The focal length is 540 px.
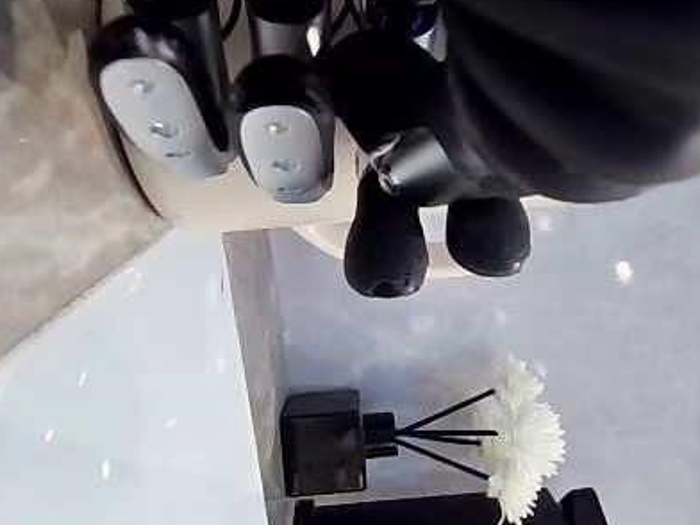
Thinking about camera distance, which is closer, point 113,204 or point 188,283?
point 113,204

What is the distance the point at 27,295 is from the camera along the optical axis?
0.245ft

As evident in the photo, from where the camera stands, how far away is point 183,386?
0.446 feet

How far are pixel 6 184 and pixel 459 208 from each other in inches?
3.21

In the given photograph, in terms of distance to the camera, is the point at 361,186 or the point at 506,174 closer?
the point at 506,174

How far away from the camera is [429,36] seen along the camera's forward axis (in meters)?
0.103

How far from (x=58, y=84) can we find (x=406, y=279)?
2.69 inches

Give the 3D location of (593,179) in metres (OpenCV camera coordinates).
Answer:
(0.030, -0.010, 0.064)

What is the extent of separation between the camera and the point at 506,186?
0.082 meters

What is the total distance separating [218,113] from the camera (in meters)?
0.095

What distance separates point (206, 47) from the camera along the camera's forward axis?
0.262 feet

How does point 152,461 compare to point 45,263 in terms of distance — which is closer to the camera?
point 45,263

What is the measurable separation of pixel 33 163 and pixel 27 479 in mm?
44

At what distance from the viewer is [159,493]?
0.402 ft

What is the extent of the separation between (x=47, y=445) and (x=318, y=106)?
0.064 meters

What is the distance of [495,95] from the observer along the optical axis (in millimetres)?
60

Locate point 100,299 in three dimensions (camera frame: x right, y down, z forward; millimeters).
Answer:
(-43, 6, 95)
